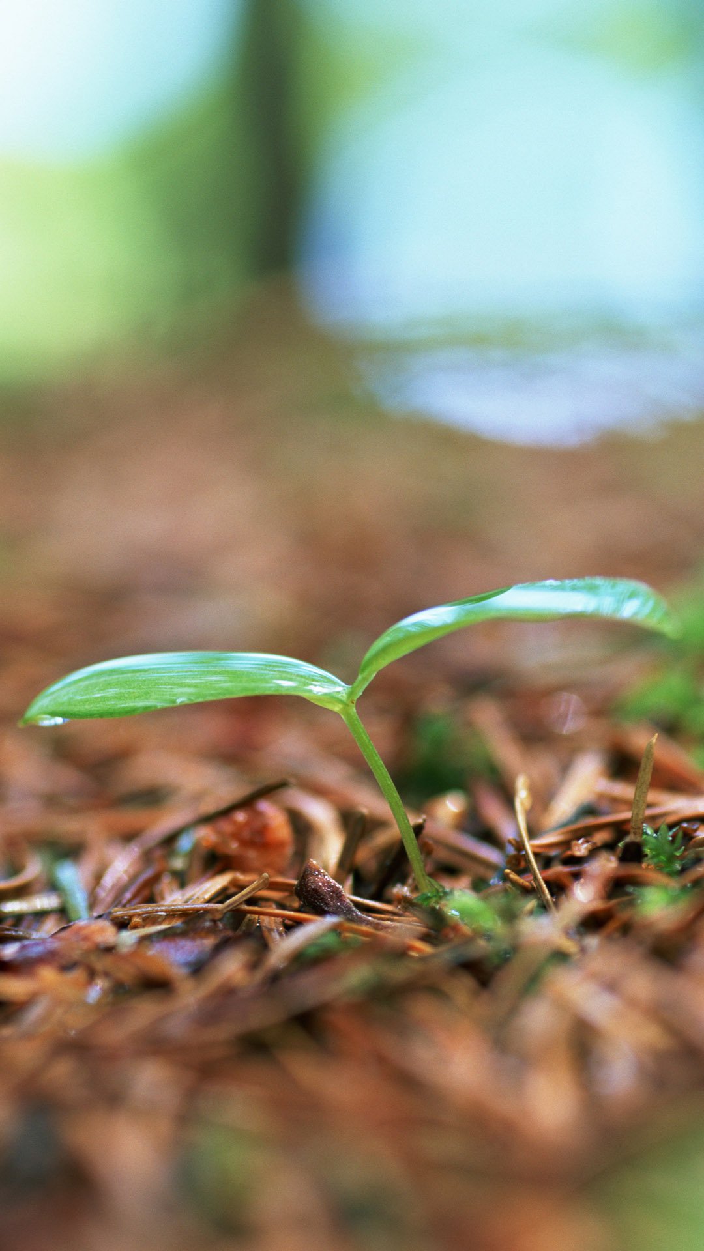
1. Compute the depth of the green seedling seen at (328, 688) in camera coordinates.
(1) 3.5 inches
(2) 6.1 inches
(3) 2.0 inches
1
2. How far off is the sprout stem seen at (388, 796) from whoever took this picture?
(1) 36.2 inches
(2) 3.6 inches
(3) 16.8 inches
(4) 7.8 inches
2
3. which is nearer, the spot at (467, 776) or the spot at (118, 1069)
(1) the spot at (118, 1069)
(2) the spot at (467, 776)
1
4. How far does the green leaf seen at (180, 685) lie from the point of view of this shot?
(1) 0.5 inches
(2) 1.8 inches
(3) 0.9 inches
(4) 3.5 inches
4
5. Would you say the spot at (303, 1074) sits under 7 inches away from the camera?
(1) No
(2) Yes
2
